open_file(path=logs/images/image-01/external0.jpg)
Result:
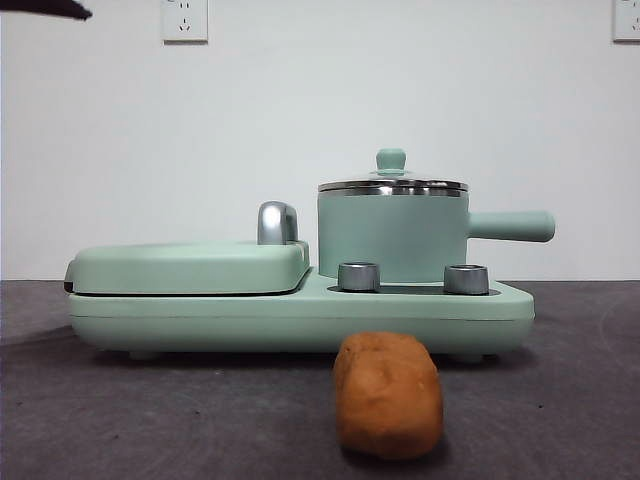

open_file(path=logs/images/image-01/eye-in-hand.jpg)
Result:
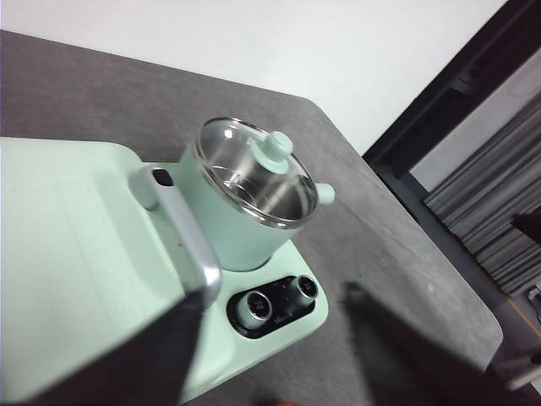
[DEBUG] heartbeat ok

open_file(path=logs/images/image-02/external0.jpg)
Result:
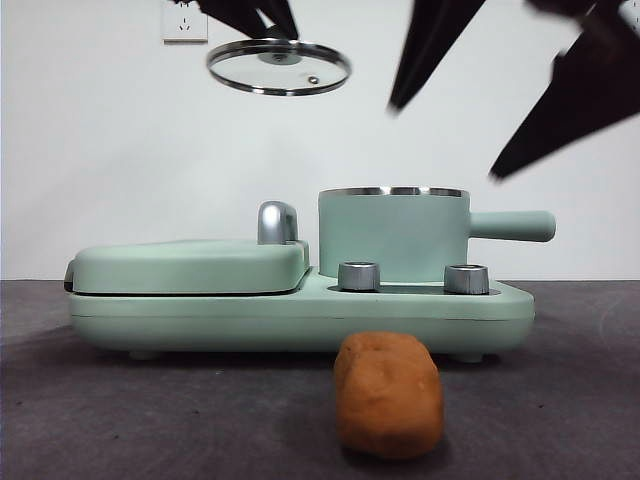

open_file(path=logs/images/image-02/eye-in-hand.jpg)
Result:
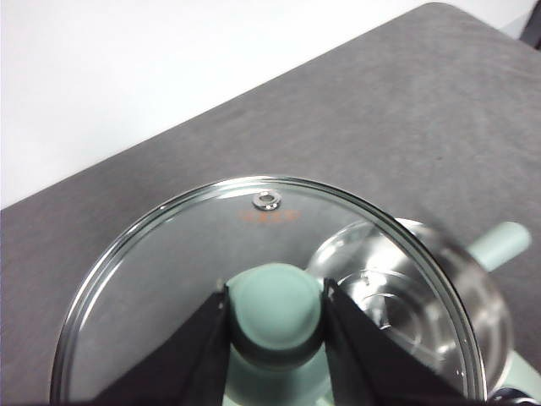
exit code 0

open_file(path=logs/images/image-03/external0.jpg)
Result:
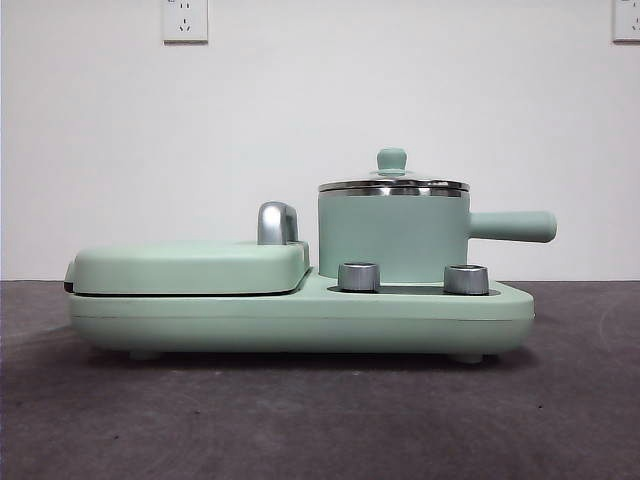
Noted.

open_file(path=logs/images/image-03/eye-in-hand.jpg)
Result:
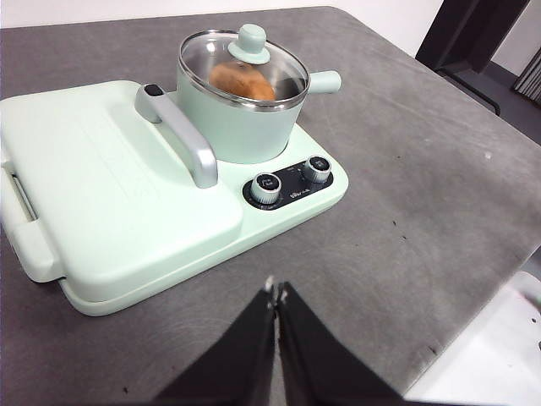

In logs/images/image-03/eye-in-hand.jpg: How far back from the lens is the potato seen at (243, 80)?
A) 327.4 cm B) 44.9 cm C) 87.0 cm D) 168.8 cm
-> B
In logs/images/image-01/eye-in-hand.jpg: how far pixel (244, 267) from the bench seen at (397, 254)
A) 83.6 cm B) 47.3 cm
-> B
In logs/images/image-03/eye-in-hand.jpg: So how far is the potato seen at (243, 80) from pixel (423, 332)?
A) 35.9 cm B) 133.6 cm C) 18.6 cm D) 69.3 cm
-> A
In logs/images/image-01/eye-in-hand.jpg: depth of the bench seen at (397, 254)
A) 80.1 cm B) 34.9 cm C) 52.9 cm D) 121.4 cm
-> A
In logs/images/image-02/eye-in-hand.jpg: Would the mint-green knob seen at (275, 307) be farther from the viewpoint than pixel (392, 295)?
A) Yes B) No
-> B
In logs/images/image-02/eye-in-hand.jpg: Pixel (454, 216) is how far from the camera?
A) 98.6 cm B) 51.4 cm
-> B
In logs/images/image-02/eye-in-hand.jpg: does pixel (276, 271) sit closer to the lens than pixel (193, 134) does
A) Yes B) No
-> A
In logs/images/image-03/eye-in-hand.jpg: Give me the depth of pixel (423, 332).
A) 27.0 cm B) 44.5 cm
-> B
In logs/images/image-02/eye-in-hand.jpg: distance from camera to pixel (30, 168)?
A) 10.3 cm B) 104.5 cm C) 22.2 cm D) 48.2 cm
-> D
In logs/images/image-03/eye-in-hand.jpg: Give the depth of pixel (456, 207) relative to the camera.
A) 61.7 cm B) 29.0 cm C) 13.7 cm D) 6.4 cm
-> A
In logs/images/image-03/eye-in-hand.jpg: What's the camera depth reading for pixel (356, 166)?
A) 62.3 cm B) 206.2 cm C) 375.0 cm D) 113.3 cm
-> A
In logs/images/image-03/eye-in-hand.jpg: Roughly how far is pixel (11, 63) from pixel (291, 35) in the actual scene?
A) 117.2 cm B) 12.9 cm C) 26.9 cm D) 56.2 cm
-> D
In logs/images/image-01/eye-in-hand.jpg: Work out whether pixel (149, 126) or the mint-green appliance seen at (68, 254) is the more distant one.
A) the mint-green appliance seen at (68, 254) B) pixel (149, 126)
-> B
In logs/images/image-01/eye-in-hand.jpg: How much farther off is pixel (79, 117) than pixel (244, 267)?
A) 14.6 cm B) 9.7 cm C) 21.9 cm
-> B
